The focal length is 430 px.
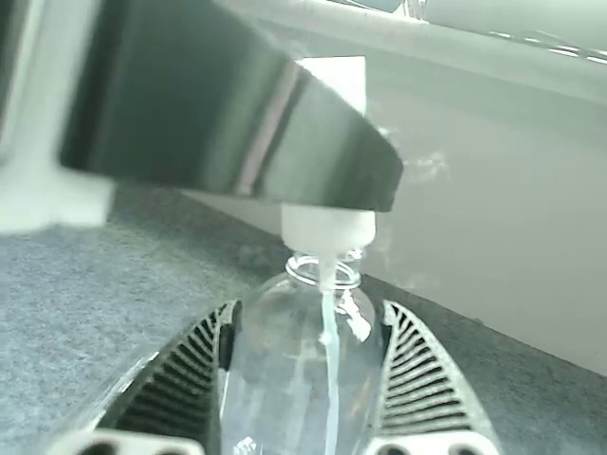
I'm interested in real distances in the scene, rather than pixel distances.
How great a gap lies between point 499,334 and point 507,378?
7.5 cm

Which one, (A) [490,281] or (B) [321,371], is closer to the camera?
(B) [321,371]

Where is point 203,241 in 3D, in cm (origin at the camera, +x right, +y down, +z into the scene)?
(-12.6, 1.5, 48.5)

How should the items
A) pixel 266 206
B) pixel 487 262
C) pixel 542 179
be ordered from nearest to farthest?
pixel 542 179, pixel 487 262, pixel 266 206

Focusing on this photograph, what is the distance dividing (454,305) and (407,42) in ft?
0.925

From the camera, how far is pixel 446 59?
415 mm

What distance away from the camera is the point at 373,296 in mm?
460

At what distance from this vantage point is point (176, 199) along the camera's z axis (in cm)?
57.4

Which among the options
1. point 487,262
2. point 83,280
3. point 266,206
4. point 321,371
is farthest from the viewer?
point 266,206

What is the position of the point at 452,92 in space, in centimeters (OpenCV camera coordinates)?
(13.6, -13.3, 42.1)

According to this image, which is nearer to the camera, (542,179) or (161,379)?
(161,379)

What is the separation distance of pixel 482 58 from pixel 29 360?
43.7cm

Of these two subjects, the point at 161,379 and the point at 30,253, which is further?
the point at 30,253

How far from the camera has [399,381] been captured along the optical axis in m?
0.099

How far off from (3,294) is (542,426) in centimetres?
43.1

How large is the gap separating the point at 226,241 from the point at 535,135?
340mm

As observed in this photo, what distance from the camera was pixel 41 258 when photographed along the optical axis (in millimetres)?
383

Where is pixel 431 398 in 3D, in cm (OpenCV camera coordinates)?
(2.5, 3.7, 9.3)

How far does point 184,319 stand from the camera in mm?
350

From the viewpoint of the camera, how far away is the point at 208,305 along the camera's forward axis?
0.376 meters

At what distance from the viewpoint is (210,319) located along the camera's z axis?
12.1 cm

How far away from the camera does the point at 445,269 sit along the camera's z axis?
46.9 cm

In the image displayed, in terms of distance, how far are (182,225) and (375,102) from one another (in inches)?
10.32
